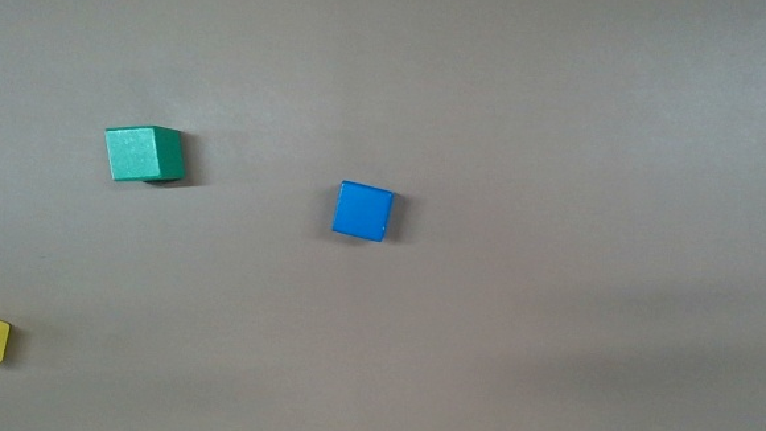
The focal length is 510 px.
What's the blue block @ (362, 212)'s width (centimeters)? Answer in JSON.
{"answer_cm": 4.8}

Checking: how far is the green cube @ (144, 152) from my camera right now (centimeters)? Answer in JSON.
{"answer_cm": 48.5}

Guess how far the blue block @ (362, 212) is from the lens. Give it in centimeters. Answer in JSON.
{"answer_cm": 46.4}

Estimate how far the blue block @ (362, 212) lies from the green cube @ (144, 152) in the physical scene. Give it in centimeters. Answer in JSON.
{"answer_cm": 22.0}

